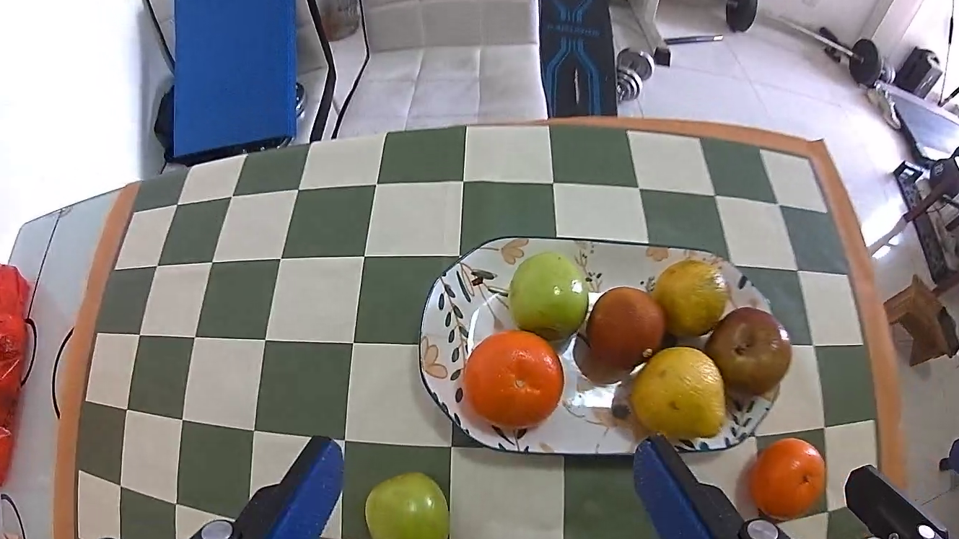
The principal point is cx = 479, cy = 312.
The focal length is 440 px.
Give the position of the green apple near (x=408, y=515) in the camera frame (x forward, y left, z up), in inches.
(9.6, 1.8, -4.6)
